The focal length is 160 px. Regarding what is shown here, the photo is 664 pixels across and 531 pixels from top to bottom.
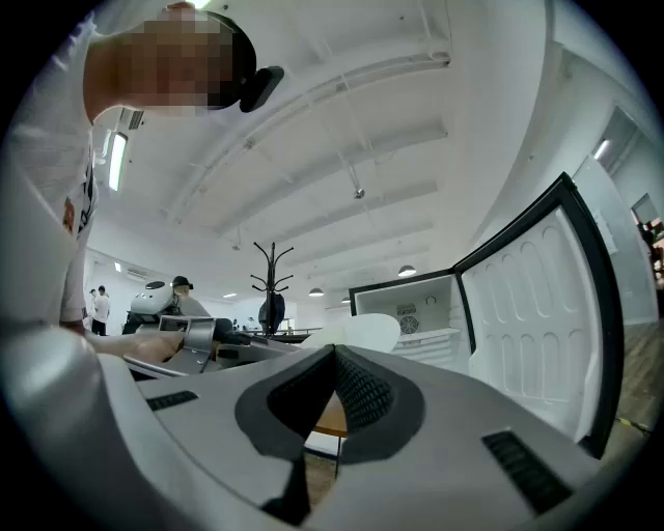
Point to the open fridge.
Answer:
(413, 309)

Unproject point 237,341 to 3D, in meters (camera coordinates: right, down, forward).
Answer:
(-0.097, 0.077, 0.136)

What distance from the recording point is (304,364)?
0.07 meters

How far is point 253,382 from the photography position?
0.174 ft

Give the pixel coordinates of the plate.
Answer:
(360, 332)

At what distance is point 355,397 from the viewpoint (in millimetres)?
74

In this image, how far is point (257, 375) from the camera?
0.06 meters

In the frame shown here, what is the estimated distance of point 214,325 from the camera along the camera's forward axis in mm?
123

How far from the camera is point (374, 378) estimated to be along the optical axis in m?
0.06

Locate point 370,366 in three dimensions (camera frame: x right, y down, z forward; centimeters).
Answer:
(1.9, 5.2, 7.1)

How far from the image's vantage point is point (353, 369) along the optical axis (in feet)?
0.26

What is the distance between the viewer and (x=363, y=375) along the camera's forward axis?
0.07 metres
